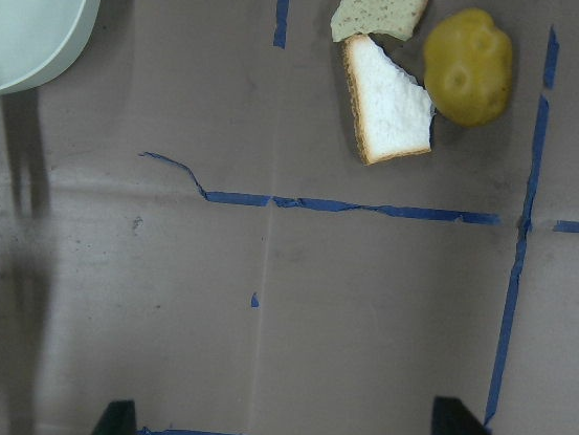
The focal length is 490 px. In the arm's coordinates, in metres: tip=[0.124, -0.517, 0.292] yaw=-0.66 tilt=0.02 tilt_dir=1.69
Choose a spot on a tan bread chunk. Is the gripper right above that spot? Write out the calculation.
Tan bread chunk: at (373, 8)
Spot straight below the gripper: (265, 266)
Offset right in the image ≈ 0.095 m
Offset up in the image ≈ 0.220 m
Image right, in the arm's axes = (cos(yaw), sin(yaw)) = (cos(-0.66), sin(-0.66)) = (0.790, -0.613)
Image up, in the arm's axes = (-sin(yaw), cos(yaw)) = (0.613, 0.790)
Move = offset right × image right + offset up × image up = 0.095 × (0.790, -0.613) + 0.220 × (0.613, 0.790) = (0.210, 0.116) m
New position = tip + move = (0.124, -0.517) + (0.210, 0.116) = (0.334, -0.401) m
Length of the move = √(0.210² + 0.116²) = 0.240 m
Lined up (within 0.02 m)? 0.240 ≥ 0.02, so no
